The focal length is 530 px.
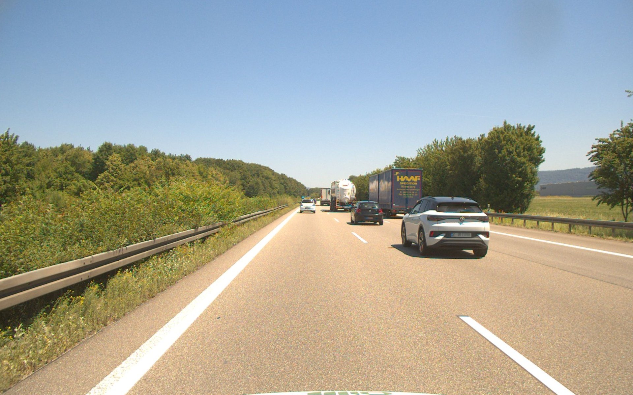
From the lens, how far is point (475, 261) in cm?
1338

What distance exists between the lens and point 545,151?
52093mm

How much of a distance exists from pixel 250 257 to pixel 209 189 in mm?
4424

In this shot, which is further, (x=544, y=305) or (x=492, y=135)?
(x=492, y=135)

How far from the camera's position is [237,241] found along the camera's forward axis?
59.1 ft

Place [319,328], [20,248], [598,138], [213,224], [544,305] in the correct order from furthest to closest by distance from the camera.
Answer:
[598,138], [213,224], [544,305], [319,328], [20,248]

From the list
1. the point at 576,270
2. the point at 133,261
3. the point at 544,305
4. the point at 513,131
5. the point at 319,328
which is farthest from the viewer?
the point at 513,131

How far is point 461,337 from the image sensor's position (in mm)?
6018

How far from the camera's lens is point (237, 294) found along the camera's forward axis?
851cm

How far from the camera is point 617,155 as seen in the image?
3294 centimetres

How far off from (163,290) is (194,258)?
3008mm

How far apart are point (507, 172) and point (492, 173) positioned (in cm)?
206

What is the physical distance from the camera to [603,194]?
3479cm

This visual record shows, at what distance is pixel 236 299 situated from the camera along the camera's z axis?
323 inches

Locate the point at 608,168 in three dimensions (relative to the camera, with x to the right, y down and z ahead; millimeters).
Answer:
(18257, -1585, 33886)

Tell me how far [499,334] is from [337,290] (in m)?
3.39

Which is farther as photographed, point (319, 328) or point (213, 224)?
point (213, 224)

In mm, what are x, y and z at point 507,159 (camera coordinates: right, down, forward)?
(17271, -3089, 49354)

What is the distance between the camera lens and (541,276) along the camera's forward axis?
10.8 m

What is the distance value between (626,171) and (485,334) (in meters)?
31.7

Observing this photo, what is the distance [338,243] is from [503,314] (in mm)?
11394

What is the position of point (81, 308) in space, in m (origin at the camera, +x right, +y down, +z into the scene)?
(-2.93, 1.34, 6.51)

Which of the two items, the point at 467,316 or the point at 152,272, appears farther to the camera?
the point at 152,272
